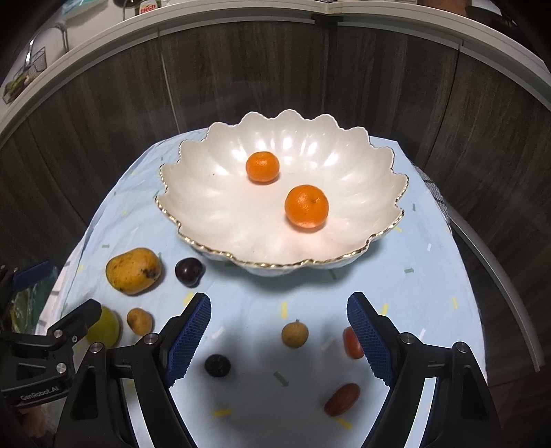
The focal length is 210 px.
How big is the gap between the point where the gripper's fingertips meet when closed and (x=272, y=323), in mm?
62

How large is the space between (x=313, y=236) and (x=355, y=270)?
0.057 meters

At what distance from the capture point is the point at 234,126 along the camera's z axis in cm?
29.6

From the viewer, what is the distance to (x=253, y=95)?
0.466 m

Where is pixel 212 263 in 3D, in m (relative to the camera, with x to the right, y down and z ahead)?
(-0.070, 0.027, 0.215)

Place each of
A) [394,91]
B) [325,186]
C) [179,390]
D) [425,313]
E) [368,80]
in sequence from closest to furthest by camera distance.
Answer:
[179,390]
[425,313]
[325,186]
[394,91]
[368,80]

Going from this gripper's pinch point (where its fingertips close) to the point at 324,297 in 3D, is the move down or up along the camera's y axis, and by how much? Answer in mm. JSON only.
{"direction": "down", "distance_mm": 20}

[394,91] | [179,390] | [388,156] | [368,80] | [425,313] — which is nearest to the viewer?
[179,390]

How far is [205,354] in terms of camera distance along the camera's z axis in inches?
6.17

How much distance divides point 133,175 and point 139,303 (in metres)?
0.261

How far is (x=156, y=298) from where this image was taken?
0.613 ft

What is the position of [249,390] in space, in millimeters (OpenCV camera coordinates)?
(-24, 124, 138)

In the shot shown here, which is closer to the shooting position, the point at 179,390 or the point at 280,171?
the point at 179,390

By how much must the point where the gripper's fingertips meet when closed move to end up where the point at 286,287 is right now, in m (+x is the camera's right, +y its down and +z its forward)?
(0.006, 0.012, 0.069)

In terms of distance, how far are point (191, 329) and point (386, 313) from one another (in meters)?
0.171

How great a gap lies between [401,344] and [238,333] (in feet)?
0.460

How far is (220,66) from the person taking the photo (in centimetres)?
36.9

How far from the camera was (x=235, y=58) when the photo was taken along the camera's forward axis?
1.201 feet

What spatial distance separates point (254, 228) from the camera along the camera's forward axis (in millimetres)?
234

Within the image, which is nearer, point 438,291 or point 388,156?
point 438,291

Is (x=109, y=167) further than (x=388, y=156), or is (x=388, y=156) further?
(x=109, y=167)

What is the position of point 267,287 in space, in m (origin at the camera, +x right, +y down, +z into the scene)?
(-0.011, 0.048, 0.199)

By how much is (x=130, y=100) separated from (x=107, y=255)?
37.3 cm

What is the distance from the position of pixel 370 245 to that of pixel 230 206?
6.80 inches

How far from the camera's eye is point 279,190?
0.273 meters

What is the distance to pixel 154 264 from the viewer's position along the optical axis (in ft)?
0.611

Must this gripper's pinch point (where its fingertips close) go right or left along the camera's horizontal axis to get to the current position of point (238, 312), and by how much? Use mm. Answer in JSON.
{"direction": "left", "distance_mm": 38}
